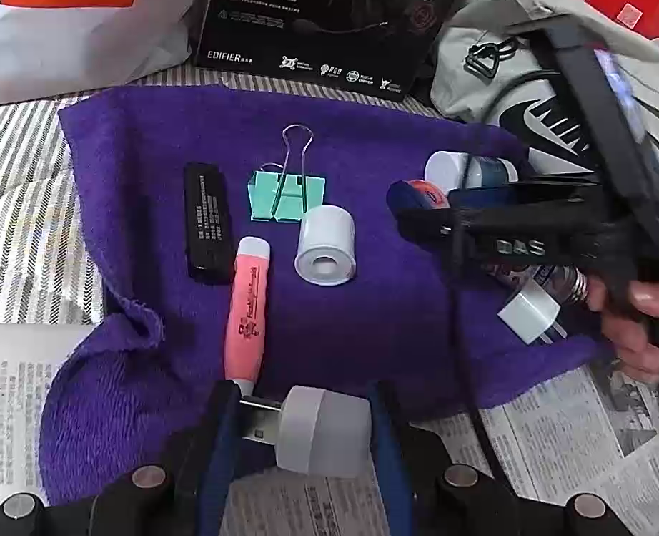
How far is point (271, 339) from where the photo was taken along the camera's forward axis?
19.7 cm

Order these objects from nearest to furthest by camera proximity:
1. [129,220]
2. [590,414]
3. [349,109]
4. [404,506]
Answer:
[404,506] → [129,220] → [590,414] → [349,109]

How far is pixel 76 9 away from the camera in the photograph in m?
0.20

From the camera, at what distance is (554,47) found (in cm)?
14.8

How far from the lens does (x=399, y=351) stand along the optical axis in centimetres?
21.9

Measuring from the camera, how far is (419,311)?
0.789 feet

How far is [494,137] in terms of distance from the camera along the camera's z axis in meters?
0.36

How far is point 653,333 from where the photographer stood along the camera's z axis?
181 mm

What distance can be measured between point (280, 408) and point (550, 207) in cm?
14.6

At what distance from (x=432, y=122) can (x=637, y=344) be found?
0.23m

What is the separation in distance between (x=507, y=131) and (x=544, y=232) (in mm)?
238

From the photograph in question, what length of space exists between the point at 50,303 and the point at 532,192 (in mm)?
278

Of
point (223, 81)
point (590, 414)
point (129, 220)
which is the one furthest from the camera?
point (223, 81)

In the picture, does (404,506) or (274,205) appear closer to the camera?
(404,506)

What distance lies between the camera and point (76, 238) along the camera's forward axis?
198 millimetres

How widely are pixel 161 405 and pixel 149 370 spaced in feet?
0.05

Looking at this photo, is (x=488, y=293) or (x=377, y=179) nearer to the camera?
(x=488, y=293)

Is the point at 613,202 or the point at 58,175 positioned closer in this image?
the point at 613,202

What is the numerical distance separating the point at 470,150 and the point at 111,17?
0.30 meters

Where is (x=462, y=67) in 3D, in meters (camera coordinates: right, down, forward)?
(0.134, -0.199, 0.392)

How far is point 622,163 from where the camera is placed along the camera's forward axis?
14.6cm

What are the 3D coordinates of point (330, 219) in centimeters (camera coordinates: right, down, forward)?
(0.1, -2.5, 22.2)

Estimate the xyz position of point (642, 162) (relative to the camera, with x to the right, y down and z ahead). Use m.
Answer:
(0.127, -0.043, 0.141)
